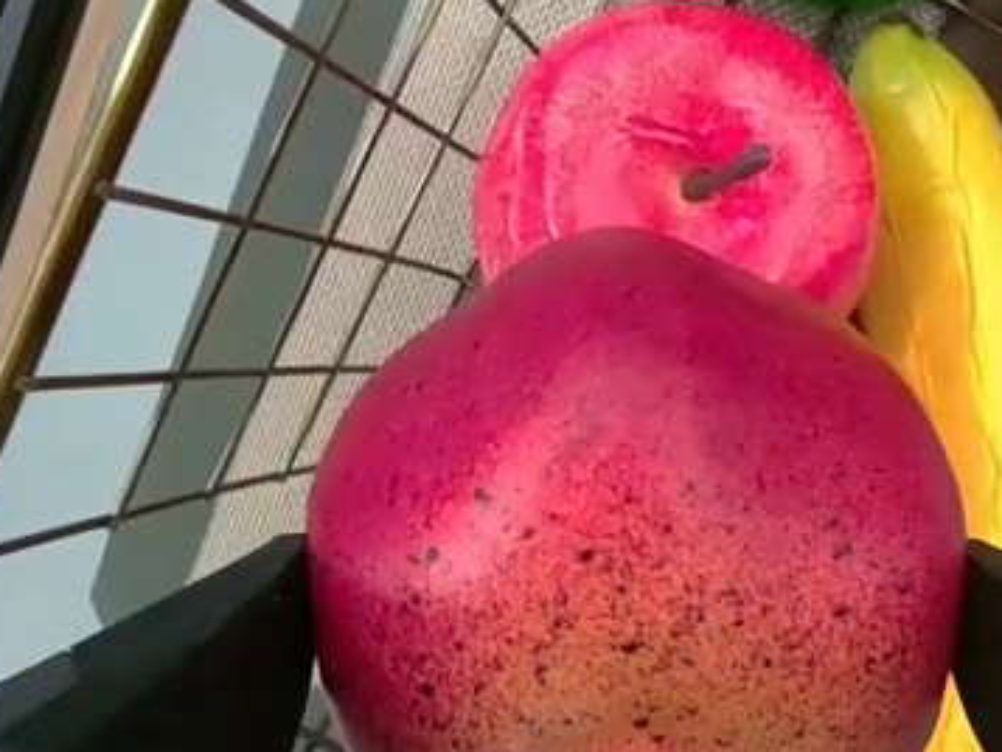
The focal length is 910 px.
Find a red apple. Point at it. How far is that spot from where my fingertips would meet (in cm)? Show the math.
Where the fingertips would meet: pixel (634, 577), depth ≈ 11.0 cm
Red apple: pixel (683, 141), depth ≈ 15.5 cm
Ahead = object depth - fingertip depth = 15.5 - 11.0 = 4.5 cm
Right of the fingertips ≈ 1.3 cm
Down from the fingertips ≈ -6.6 cm
Straight-line distance = √(ahead² + right² + down²) = √(4.5² + 1.3² + (-6.6)²) = 8.1 cm
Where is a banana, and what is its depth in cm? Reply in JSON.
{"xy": [986, 326], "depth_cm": 18.7}
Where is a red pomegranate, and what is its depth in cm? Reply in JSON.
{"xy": [632, 551], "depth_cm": 8.0}
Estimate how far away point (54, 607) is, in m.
0.258
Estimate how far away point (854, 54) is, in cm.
21.7
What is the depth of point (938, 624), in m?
0.092
